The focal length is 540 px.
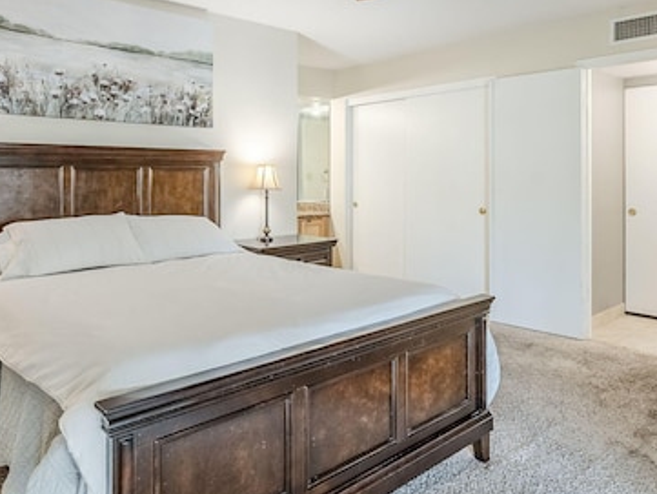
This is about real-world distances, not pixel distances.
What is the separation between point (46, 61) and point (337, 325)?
270 centimetres

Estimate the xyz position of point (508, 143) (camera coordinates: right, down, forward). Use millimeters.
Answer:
(1533, -898, 4570)

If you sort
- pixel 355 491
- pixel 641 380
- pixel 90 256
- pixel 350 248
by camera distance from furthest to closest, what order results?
1. pixel 350 248
2. pixel 641 380
3. pixel 90 256
4. pixel 355 491

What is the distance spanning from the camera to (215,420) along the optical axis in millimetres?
1599

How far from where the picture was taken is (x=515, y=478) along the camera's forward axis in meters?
2.39

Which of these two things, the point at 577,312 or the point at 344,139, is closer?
the point at 577,312

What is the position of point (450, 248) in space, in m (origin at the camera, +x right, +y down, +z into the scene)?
(1.15, 0.00, 5.18)

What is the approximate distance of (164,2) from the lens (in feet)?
12.5

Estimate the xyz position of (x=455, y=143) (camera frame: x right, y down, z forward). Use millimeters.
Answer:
(1188, -984, 5000)

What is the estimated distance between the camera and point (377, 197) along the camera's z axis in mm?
5767

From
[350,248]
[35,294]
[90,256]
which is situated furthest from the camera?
[350,248]

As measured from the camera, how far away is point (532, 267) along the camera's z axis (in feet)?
14.9

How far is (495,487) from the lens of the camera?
2.33 meters

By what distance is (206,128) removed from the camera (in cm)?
415

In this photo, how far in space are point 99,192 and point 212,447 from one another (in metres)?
2.41

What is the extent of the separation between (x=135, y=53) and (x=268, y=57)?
3.83 ft

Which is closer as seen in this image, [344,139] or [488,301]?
[488,301]

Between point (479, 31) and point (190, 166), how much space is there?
273 cm

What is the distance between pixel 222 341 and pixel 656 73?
4878 millimetres

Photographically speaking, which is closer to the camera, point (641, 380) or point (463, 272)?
point (641, 380)

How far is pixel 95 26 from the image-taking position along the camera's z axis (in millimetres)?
3485

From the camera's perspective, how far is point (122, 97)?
12.0 ft

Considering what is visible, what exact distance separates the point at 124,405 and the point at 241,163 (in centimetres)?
326
